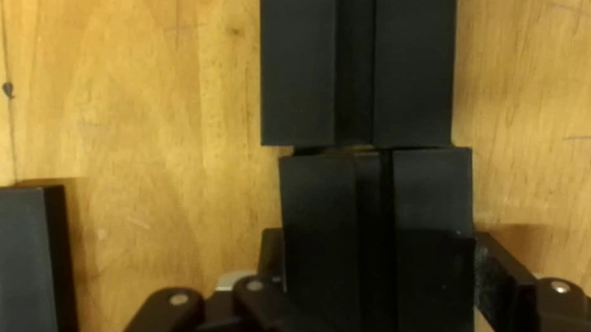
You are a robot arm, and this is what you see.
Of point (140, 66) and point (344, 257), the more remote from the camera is point (140, 66).
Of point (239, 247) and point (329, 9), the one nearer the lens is point (329, 9).
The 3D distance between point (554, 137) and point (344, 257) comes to 3.4 inches.
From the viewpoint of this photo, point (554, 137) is 6.5 inches away.
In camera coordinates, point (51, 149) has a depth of 7.1 inches.
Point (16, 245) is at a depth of 6.7 inches.
